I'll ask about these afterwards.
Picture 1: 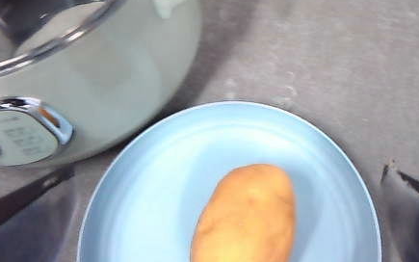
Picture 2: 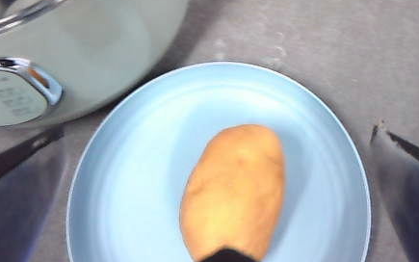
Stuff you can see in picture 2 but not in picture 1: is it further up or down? Down
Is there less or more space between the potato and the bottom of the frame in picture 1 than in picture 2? Less
